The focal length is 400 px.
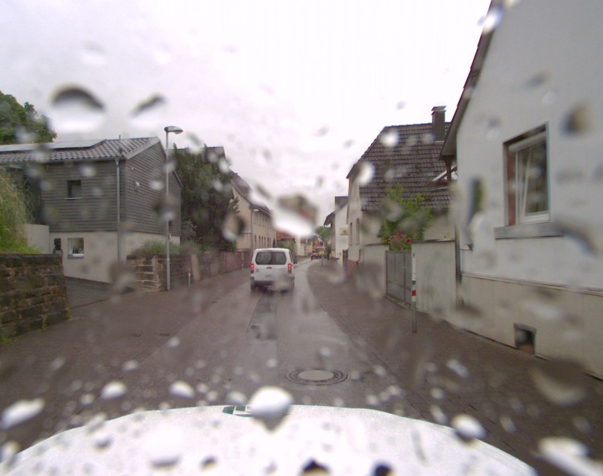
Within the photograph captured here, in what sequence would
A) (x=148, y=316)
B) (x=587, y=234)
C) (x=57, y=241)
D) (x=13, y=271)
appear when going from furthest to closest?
1. (x=57, y=241)
2. (x=148, y=316)
3. (x=13, y=271)
4. (x=587, y=234)

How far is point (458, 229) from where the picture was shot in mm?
7833

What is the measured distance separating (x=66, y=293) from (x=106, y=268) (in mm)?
7262

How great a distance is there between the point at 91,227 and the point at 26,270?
8.71 metres

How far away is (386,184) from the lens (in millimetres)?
20913

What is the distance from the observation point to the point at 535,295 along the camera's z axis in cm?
584

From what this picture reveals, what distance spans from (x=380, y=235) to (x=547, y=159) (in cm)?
1326

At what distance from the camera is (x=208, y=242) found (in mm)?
24574

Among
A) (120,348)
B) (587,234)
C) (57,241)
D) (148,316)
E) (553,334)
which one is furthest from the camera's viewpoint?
(57,241)

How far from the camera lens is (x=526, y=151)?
21.9 feet

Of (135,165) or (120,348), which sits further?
(135,165)

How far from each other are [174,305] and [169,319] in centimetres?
210

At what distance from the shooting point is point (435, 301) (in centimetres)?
945

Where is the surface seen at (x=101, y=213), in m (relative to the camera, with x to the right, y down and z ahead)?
(-7.98, -0.98, 15.11)

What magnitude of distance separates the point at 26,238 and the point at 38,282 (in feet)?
6.99

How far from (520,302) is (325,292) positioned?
10.3 meters

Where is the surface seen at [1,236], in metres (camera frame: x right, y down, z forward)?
(-6.04, -0.04, 7.36)

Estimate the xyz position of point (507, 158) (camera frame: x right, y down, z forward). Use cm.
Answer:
(308, -119, 666)

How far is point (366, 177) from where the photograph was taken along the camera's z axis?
21.3 meters

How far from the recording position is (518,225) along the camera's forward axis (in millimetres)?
6213

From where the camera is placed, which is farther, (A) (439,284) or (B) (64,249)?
(B) (64,249)

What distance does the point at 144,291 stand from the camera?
14828 millimetres

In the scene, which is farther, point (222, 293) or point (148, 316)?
point (222, 293)
